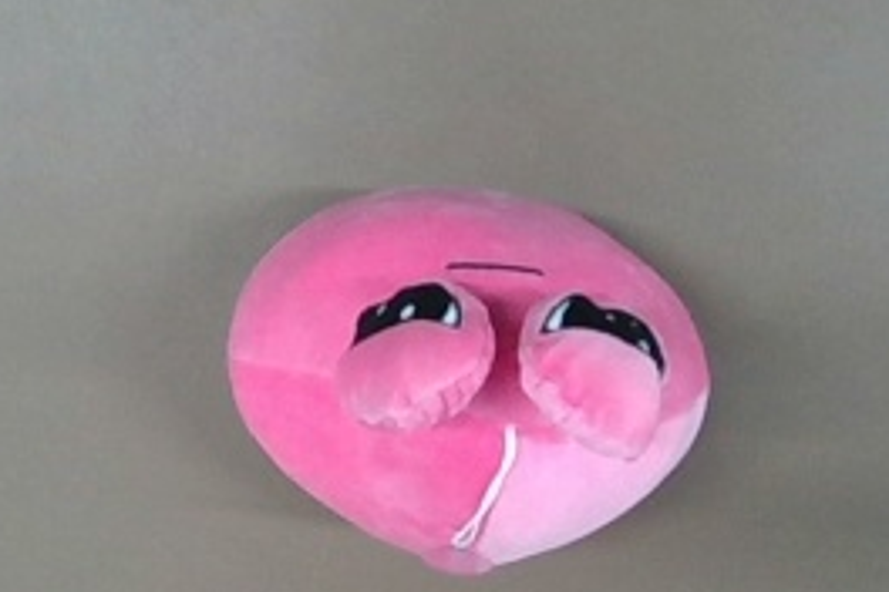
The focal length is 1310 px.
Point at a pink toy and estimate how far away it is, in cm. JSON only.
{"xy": [469, 368], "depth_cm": 41.0}
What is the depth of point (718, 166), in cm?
59.1
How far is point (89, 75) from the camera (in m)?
0.596
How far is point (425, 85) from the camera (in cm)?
59.2
